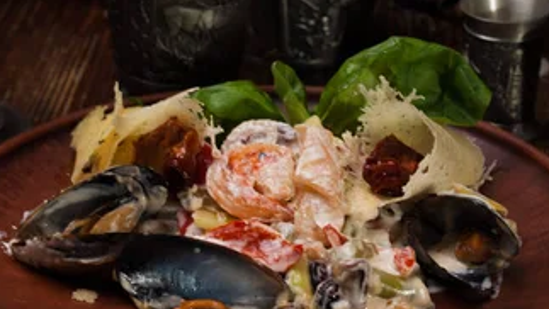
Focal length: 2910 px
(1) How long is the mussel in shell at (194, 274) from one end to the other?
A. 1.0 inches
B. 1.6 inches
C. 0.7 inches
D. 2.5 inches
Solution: D. 2.5 inches
